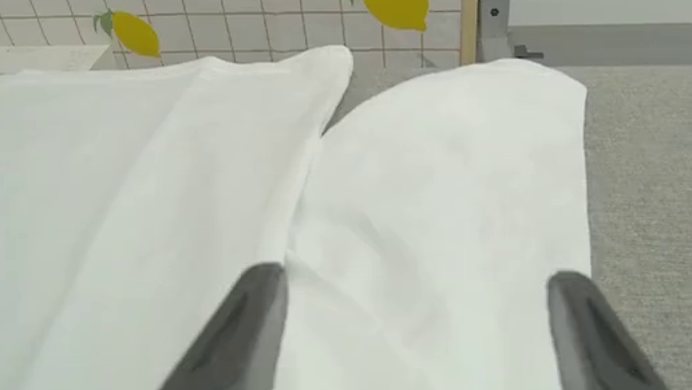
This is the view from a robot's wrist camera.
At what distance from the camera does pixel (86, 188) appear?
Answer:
about 25.6 cm
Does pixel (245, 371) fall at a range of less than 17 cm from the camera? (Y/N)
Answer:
Y
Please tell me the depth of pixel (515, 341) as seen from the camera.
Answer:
about 17.3 cm
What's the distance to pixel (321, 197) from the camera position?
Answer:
about 23.1 cm
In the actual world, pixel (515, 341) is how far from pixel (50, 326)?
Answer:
about 13.4 cm
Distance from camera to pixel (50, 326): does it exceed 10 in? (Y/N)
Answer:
N
